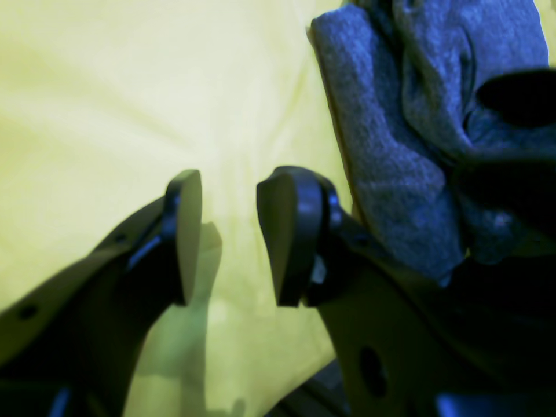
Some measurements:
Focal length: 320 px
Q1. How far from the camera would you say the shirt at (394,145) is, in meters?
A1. Roughly 0.190 meters.

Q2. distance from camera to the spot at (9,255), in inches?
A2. Roughly 4.5 inches.

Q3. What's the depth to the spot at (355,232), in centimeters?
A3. Depth: 9.1 centimeters.

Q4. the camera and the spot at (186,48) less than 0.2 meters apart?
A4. yes

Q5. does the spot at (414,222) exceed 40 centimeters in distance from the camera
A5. no

